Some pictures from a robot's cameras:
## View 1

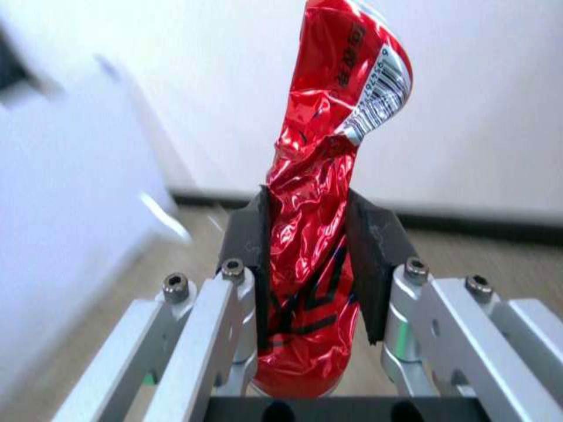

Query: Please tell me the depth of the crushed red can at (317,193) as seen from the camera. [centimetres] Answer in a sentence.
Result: The picture puts the crushed red can at (317,193) at a depth of 13.0cm.
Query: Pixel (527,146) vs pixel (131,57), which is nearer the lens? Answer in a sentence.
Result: Measured from the camera, the closer of pixel (527,146) and pixel (131,57) is pixel (527,146).
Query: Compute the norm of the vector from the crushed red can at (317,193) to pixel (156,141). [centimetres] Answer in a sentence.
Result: Pixel (156,141) lies at a distance from the crushed red can at (317,193) of about 86.8cm.
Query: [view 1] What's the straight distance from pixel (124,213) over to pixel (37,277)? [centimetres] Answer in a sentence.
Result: The vector from pixel (124,213) to pixel (37,277) has a length of 22.7cm.
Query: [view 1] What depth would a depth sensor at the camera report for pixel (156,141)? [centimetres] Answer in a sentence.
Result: From the lens, pixel (156,141) is about 88.1cm away.
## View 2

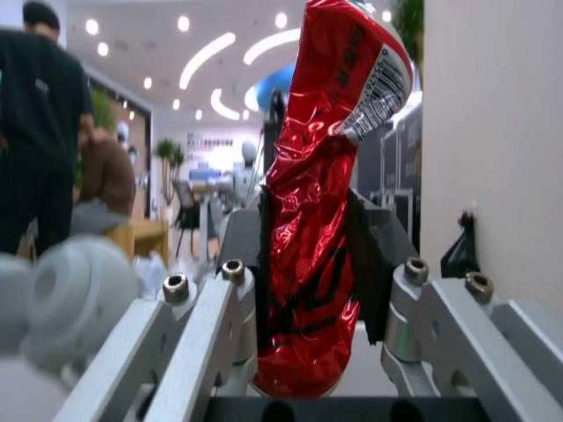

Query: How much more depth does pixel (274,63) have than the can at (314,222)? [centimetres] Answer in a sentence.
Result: The distance from the camera to pixel (274,63) exceeds that to the can at (314,222) by 540.1cm.
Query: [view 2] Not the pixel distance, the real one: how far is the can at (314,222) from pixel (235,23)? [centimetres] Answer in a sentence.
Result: In the real scene, the can at (314,222) and pixel (235,23) are separated by 535.2cm, point to point.
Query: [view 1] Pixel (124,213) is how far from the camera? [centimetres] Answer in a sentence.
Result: Relative to the camera, pixel (124,213) sits at a depth of 82.3cm.
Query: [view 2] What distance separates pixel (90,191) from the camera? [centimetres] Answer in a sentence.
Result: Pixel (90,191) appears at a camera distance of 221.5cm.
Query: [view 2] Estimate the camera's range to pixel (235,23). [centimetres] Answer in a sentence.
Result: Seen from the camera, pixel (235,23) lies at a depth of 484.4cm.
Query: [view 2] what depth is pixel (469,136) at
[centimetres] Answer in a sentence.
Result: As far as I can tell, pixel (469,136) is 125.8cm from the camera.
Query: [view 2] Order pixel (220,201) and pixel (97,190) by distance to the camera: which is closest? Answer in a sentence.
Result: Measured from the camera, the closer of pixel (220,201) and pixel (97,190) is pixel (97,190).
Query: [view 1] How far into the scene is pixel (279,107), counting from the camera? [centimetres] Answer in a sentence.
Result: The depth of pixel (279,107) is 61.4cm.
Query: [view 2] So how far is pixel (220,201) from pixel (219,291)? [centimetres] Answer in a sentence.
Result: From pixel (220,201) to pixel (219,291) it is 269.0cm.
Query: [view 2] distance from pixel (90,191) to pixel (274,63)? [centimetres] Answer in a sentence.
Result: The actual distance between pixel (90,191) and pixel (274,63) is close to 411.3cm.
